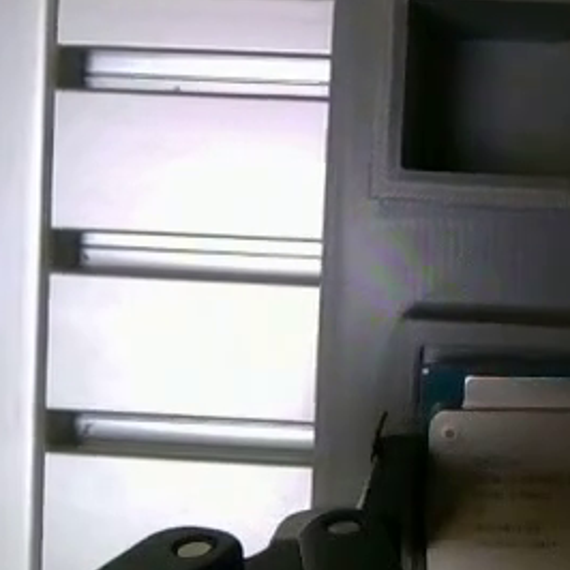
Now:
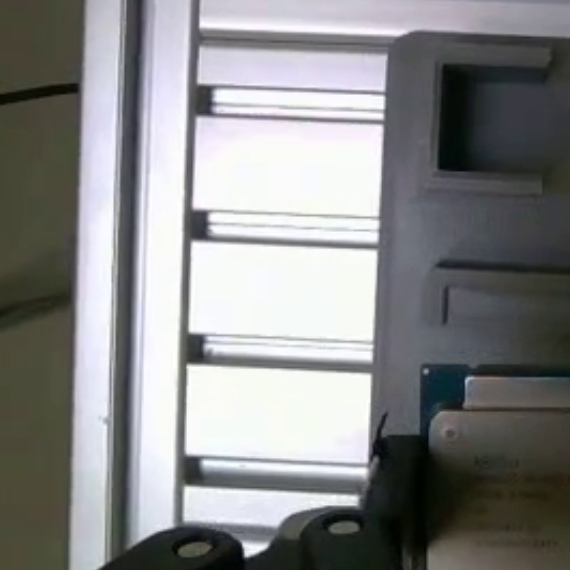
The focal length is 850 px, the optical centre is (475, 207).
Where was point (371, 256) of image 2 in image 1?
[312, 295]
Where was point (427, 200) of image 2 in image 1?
[394, 214]
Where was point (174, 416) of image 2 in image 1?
[27, 526]
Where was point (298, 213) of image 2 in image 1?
[209, 233]
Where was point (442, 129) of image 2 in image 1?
[411, 102]
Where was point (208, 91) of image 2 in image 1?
[78, 54]
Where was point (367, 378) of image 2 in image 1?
[310, 474]
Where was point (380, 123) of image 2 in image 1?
[324, 101]
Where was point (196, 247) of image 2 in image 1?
[58, 283]
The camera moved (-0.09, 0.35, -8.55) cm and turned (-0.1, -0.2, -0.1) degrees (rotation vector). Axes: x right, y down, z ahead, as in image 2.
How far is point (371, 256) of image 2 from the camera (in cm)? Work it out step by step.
In image 1: (312, 295)
Lens distortion: small
With the camera's turn undone = (312, 295) rotated by (0.1, 0.2, 0.1) degrees = (315, 293)
Shift in x = 315 - 371 = -56 px
Pixels from centre = 315 - 475 = -160 px
Depth = (focal length * move right - pixels from centre * move ahead) / shift = (850 * (-0.09) - (-160) * (-8.55)) / (-56) = (-76.5 - 1368) / (-56) = -1444.5 / (-56) = 25.8 cm
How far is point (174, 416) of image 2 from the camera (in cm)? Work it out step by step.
In image 1: (27, 526)
Lens distortion: too large to triangulate
Depth by eye: about 27.1 cm
